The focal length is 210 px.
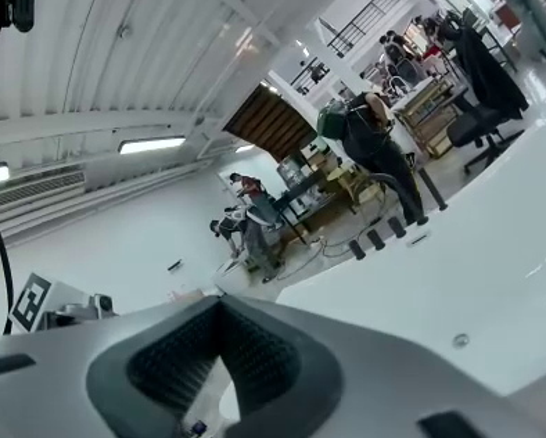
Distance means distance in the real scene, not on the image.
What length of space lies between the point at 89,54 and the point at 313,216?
336.6cm

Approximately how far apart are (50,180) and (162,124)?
1534mm

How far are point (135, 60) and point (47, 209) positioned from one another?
1.924 metres

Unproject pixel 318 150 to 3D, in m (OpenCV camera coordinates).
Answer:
(0.819, -1.179, 3.630)

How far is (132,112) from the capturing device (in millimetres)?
1788

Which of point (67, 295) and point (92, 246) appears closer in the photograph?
point (67, 295)

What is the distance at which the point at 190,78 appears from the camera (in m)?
2.094

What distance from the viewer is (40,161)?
1.233m

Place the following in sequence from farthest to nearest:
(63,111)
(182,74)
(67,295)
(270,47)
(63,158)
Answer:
(270,47)
(182,74)
(63,158)
(63,111)
(67,295)

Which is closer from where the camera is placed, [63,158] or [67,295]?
[67,295]

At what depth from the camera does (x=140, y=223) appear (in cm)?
289.3

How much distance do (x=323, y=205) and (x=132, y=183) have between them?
2875mm

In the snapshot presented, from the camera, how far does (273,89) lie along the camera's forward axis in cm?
349.0

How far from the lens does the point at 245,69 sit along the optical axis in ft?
9.051

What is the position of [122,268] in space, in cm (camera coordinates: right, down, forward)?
(-202.4, 74.7, 240.3)

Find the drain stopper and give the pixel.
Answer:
[460,340]

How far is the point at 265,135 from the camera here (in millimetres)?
4165

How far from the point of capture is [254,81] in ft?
9.252
